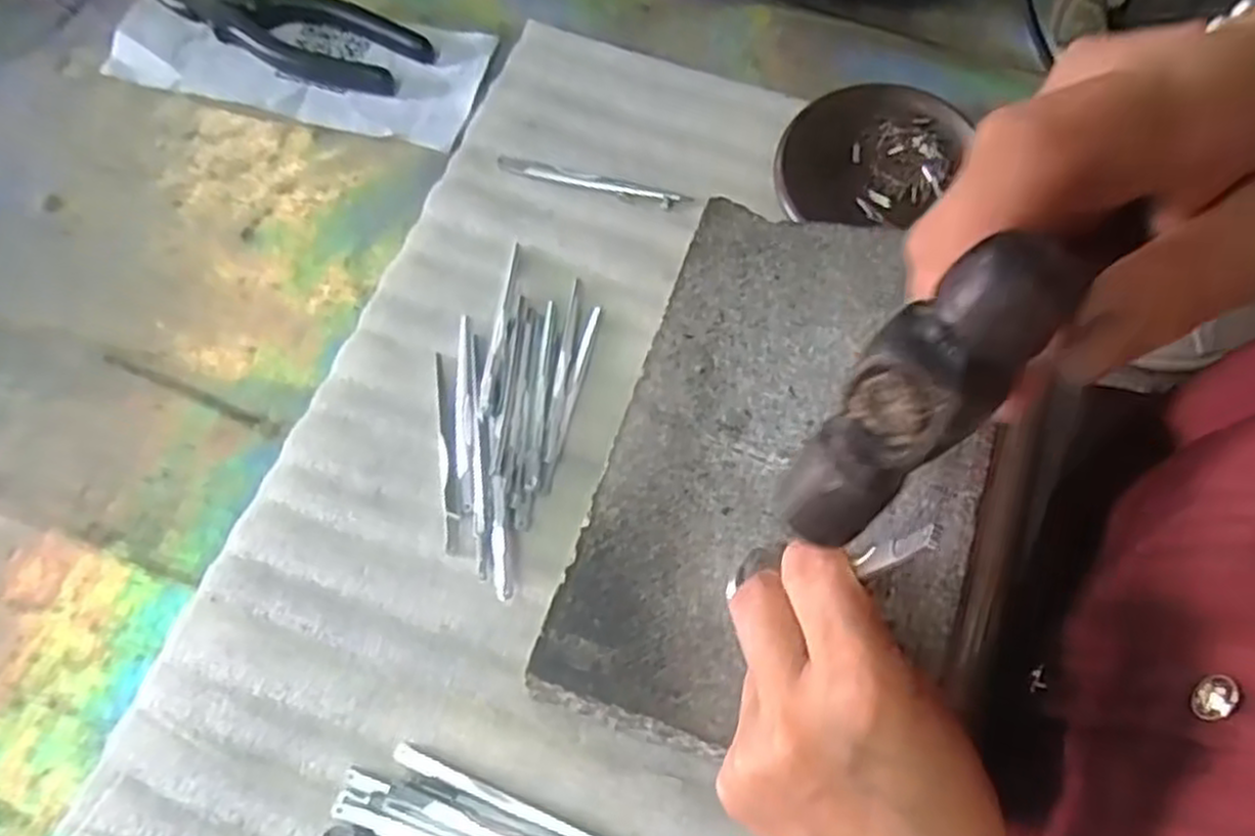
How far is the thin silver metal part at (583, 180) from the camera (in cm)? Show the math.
Edges: (497, 163), (686, 204)
True span ≈ 10.4 cm
Span in pixels = sqrt((686 - 497)^2 + (204 - 163)^2) = 193 px
Focal length ≈ 810 px
Distance from the camera = focal length * true span / span in pixels = 810 * 10.4 / 193 = 43.6 cm
